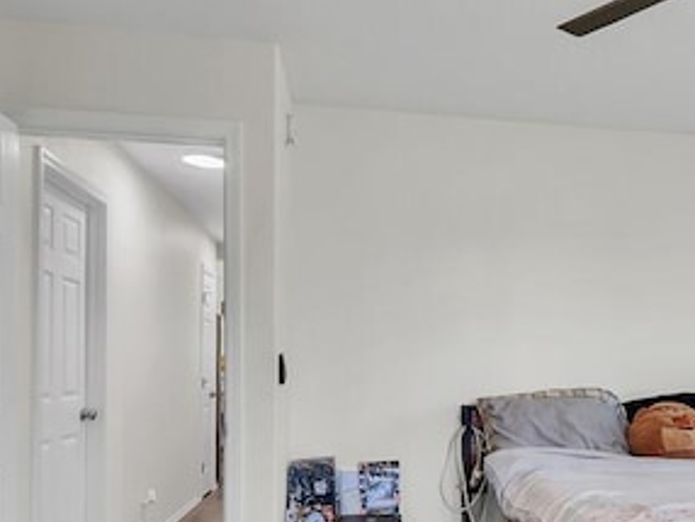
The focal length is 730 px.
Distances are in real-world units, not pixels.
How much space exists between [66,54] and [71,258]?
4.33 ft

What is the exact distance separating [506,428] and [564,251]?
3.43ft

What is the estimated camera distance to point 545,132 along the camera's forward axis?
12.3 ft

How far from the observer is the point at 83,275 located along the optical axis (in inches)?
168

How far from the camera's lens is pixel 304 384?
3514 millimetres

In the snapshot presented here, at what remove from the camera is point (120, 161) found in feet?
15.2

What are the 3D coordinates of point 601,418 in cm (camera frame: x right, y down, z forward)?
(114, 71, 310)

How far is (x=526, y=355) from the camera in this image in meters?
3.54

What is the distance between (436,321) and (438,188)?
2.16ft

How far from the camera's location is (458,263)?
363 centimetres

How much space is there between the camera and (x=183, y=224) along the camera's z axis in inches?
242

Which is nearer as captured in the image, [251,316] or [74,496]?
[251,316]

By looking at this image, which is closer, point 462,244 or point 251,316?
point 251,316

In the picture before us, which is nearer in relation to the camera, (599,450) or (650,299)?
(599,450)

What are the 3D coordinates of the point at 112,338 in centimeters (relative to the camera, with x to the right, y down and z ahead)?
(-123, 46, 438)

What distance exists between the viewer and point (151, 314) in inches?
205

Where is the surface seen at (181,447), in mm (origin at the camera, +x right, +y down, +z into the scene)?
(-1230, 1461, 5866)

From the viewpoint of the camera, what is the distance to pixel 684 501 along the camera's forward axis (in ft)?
5.77

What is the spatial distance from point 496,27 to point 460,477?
1983 millimetres

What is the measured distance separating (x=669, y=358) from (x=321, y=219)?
1884 mm

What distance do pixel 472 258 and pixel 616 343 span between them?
2.81 feet
